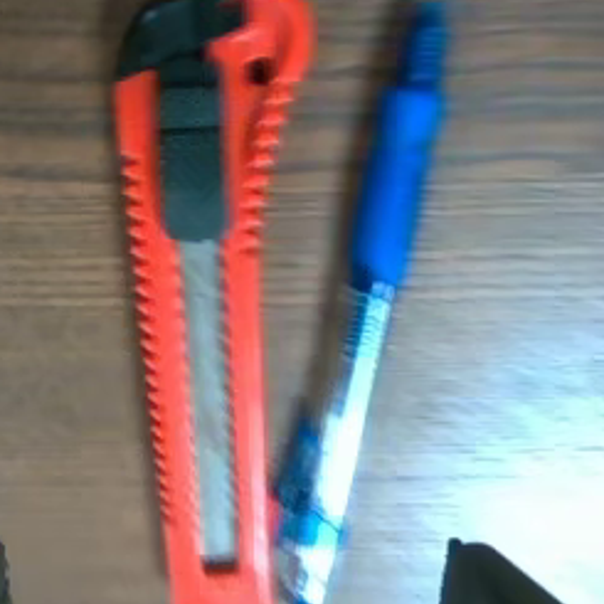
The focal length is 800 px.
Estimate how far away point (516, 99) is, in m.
0.163
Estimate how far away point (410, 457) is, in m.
0.188
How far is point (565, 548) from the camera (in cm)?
19.6
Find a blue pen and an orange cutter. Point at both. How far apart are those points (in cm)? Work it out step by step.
Blue pen: pixel (324, 457), depth ≈ 18.3 cm
Orange cutter: pixel (215, 55), depth ≈ 15.2 cm
Difference in the image plane ≈ 8.6 cm
Depth difference = 18.3 − 15.2 = 3.1 cm
Straight-line distance = √(difference in the image plane² + depth difference²) = √(8.6² + 3.1²) = 9.1 cm
